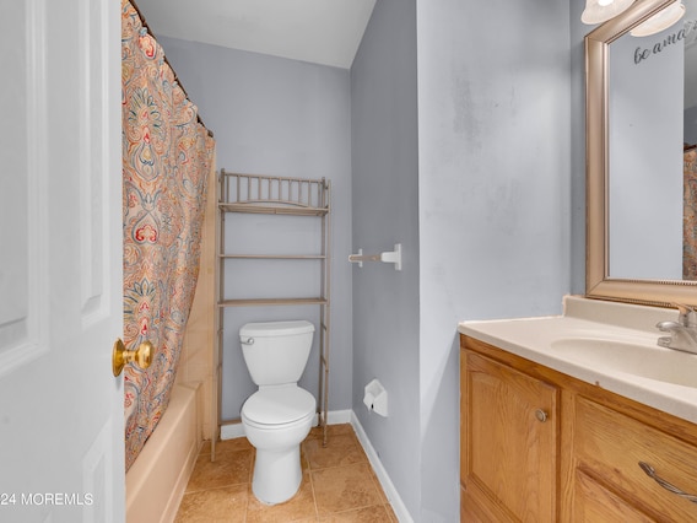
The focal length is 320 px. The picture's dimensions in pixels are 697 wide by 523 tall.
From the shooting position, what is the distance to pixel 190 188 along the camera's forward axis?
5.27ft

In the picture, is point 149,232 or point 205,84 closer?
point 149,232

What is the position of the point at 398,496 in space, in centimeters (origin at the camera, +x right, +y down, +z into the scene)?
(22, 104, 141)

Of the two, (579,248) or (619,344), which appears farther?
(579,248)

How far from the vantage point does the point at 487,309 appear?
50.0 inches

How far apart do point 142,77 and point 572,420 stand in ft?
5.39

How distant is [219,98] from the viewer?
209 cm

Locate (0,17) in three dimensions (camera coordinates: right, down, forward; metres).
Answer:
(-0.36, -0.25, 0.35)

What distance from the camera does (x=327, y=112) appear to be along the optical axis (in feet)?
7.32

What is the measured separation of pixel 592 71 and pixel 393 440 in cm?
180

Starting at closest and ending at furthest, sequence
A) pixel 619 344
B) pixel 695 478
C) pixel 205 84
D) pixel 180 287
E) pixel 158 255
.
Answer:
pixel 695 478, pixel 619 344, pixel 158 255, pixel 180 287, pixel 205 84

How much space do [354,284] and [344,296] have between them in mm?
114

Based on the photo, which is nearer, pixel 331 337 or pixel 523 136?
pixel 523 136

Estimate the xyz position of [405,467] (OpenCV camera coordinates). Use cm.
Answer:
(25, 87, 135)

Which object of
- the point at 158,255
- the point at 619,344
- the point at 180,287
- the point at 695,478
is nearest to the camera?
the point at 695,478

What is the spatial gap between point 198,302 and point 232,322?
24 cm

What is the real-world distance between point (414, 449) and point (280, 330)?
0.96m

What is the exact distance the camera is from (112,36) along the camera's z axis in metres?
0.66

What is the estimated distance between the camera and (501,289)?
1281 mm

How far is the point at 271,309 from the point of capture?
6.98 ft

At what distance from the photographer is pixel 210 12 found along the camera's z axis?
1.81m

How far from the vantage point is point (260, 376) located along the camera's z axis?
189 cm

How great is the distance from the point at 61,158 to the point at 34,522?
1.48 ft
